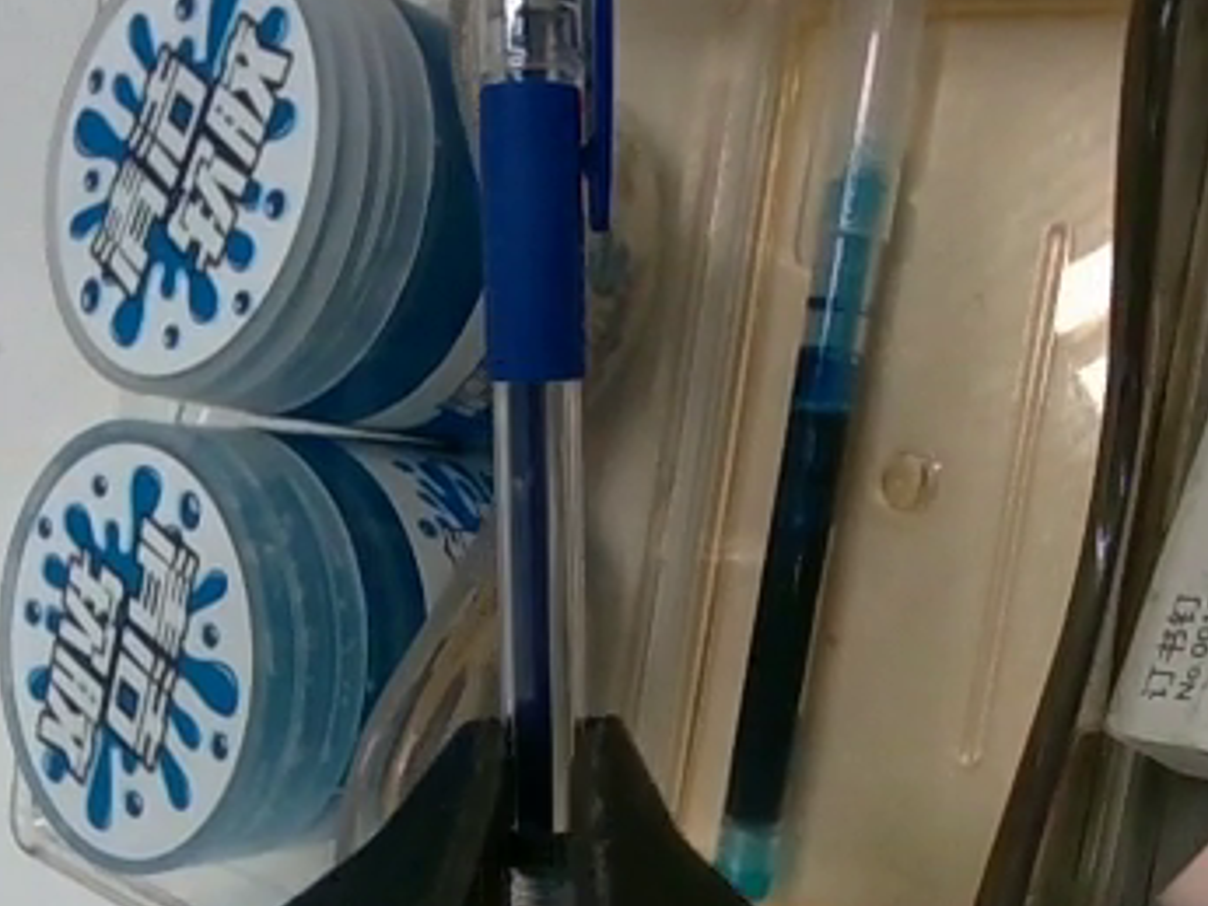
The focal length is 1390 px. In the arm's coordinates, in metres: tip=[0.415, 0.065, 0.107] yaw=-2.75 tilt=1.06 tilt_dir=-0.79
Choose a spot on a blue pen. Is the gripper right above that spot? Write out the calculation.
Blue pen: at (884, 8)
Going straight down, the gripper lands at: (854, 719)
Gap right in the image ≈ 0.011 m
Gap up in the image ≈ 0.108 m
Image right, in the arm's axes = (cos(yaw), sin(yaw)) = (cos(-2.75), sin(-2.75)) = (-0.924, -0.382)
Image up, in the arm's axes = (-sin(yaw), cos(yaw)) = (0.382, -0.924)
Move = gap right * image right + gap up * image up = 0.011 * (-0.924, -0.382) + 0.108 * (0.382, -0.924) = (0.031, -0.104) m
New position = tip + move = (0.415, 0.065) + (0.031, -0.104) = (0.446, -0.039) m
Distance to move = sqrt(0.031^2 + (-0.104)^2) = 0.109 m
Lined up (within 0.02 m)? 0.109 >= 0.02, so no
